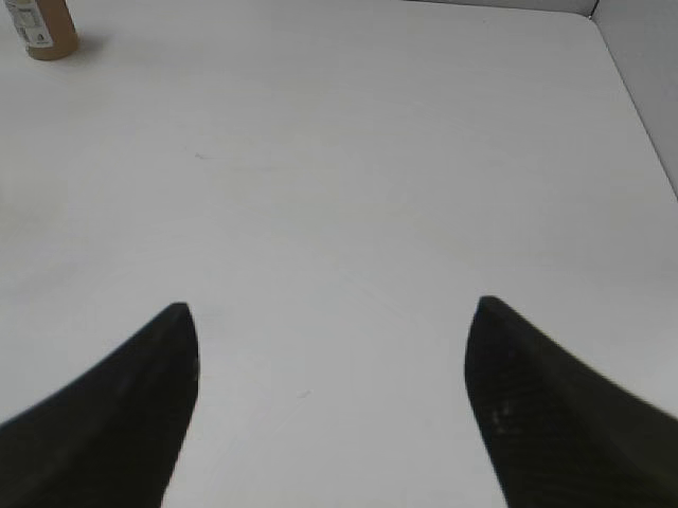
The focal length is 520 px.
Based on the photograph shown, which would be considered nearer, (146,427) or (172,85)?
(146,427)

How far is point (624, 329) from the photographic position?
352 mm

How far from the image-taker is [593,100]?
20.03 inches

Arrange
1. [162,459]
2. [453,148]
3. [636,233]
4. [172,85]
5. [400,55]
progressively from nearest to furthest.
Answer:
[162,459] < [636,233] < [453,148] < [172,85] < [400,55]

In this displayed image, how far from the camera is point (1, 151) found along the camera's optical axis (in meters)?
0.43

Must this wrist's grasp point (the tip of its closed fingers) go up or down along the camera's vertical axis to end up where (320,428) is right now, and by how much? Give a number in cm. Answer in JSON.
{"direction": "down", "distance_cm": 8.7}

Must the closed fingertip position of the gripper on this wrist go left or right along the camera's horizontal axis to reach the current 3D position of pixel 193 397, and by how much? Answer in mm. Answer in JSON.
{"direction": "left", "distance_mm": 32}

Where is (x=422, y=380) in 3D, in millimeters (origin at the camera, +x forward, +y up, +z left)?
(324, -91, -50)

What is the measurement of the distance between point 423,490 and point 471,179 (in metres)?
0.25

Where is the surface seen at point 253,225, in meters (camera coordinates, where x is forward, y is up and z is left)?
(0.394, 0.007, 0.067)

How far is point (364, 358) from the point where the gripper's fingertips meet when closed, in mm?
218

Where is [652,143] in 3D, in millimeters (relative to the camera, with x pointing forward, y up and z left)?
(475, 83, -281)

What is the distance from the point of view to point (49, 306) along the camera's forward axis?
1.135ft

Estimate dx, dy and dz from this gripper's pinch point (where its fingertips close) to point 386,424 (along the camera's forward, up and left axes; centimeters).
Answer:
(18.5, -8.6, -2.8)

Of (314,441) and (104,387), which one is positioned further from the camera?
(314,441)

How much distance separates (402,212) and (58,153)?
28.6 cm

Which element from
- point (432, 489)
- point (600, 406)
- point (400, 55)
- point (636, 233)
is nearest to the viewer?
point (600, 406)

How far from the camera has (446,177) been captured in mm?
435

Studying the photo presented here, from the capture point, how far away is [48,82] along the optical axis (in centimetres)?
48.9

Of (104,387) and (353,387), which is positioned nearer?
(104,387)

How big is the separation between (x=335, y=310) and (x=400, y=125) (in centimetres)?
20.3

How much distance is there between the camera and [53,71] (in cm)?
50.0

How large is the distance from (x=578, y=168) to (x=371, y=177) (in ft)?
0.59

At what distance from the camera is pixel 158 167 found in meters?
0.43

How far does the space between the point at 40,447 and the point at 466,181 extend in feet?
1.31

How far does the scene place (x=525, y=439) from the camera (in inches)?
3.64

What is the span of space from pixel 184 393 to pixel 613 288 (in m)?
0.35
